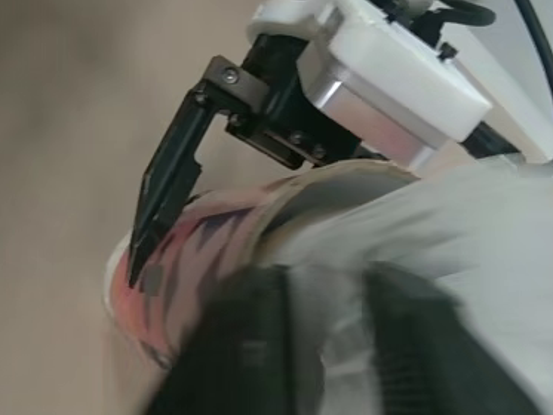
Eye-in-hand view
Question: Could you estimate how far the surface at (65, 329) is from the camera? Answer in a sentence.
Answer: The depth is 22.5 cm.

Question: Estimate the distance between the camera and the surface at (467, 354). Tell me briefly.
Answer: Roughly 7.2 cm from the viewpoint.

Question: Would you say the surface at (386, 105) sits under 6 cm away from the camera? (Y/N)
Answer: N

